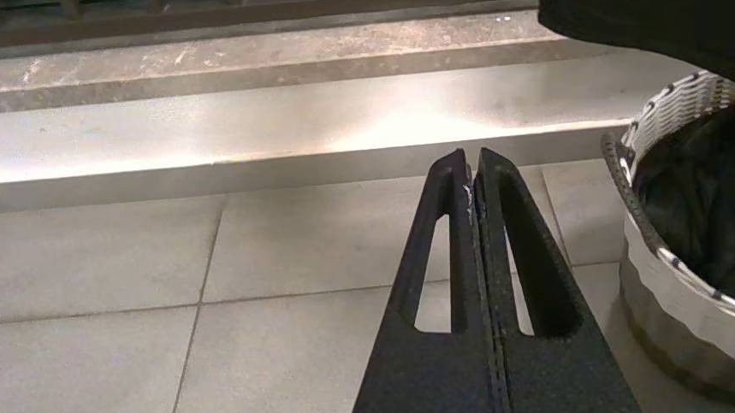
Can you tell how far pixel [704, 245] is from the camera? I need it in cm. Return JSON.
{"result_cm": 52}
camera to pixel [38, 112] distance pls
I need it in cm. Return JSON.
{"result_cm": 93}
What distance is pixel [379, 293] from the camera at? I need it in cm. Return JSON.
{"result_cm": 86}
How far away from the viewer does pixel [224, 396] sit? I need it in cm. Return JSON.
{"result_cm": 79}
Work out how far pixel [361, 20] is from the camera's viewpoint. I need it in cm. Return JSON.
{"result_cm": 88}
